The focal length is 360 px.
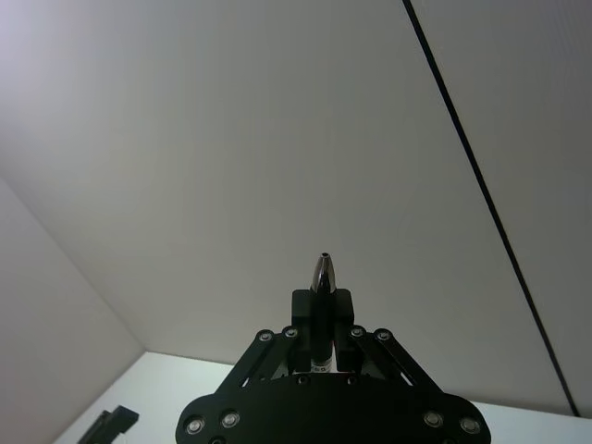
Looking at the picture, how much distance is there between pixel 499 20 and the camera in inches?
8.37

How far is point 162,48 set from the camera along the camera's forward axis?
36.1 cm

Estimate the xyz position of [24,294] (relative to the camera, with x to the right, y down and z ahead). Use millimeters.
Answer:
(-624, 166, 821)

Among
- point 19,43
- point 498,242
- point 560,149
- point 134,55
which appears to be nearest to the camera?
point 560,149

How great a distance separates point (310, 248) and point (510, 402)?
271mm

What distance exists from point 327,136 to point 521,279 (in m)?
0.203

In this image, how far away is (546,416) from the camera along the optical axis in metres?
0.359

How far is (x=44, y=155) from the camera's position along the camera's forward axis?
65.0 centimetres

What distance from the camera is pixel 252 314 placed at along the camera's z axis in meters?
0.574

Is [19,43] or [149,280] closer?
[19,43]

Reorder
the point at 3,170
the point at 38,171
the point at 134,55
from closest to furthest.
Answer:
the point at 134,55 → the point at 38,171 → the point at 3,170

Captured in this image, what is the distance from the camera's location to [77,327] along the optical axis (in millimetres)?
888

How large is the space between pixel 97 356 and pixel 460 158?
0.976m

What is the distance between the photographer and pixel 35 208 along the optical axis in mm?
840

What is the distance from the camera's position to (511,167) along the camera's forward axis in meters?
0.256

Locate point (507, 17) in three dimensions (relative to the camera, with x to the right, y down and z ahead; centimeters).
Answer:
(12.2, -12.0, 21.0)

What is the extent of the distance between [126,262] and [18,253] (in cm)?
31.1

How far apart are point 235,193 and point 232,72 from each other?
0.142 m

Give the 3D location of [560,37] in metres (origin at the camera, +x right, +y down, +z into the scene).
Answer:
(0.148, -0.104, 0.203)

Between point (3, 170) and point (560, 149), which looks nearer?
point (560, 149)

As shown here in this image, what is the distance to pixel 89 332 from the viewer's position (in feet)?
2.969

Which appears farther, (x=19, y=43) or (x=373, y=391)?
(x=19, y=43)

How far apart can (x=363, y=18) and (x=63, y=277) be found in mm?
930
